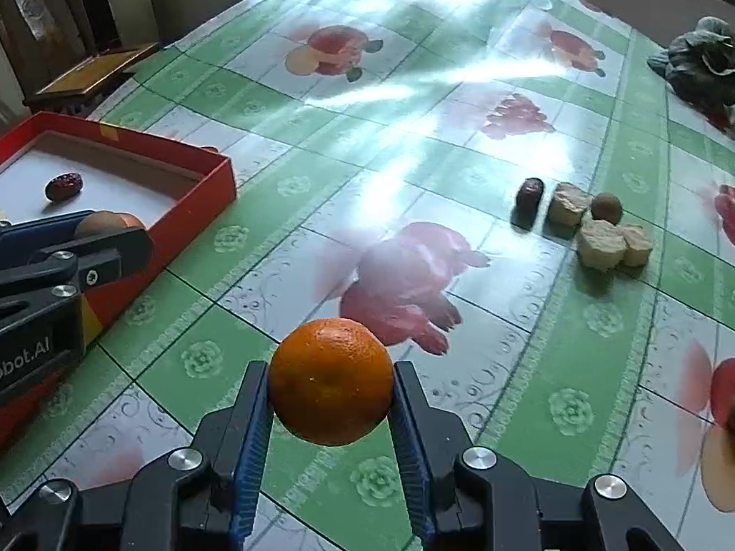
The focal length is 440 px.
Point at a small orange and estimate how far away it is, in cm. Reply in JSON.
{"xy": [332, 374], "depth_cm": 10.4}
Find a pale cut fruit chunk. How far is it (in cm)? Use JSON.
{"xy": [602, 245], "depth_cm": 20.2}
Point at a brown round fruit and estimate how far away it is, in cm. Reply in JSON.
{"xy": [606, 206], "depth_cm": 22.2}
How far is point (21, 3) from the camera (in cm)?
117.9
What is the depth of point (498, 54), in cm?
39.9
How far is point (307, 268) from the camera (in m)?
0.235
